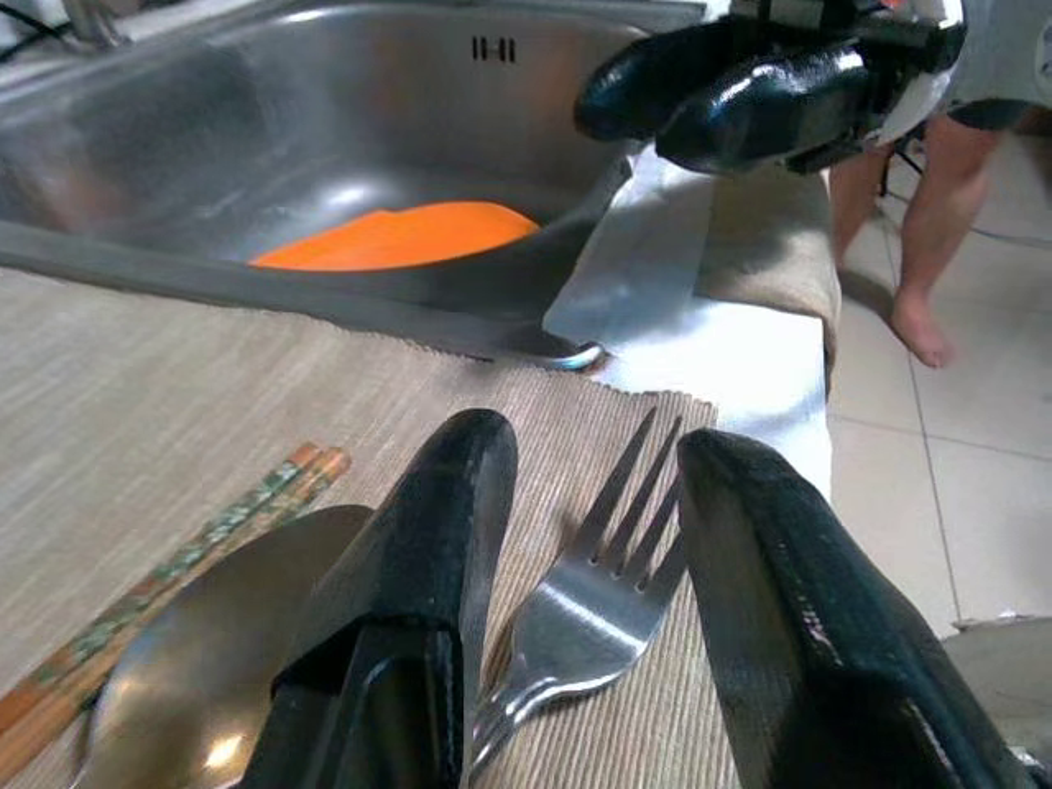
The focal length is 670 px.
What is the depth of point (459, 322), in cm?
22.7
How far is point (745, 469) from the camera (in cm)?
8.3
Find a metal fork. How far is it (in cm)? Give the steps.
Pixel: (594, 615)
Endpoints: (546, 577), (648, 645)
Apparent size = sqrt((648 - 546)**2 + (645 - 577)**2) = 123 px
True size ~ 2.6 cm
Depth = focal length * true size / apparent size = 670 * 2.6 / 123 = 14.2 cm
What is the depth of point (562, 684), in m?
0.133
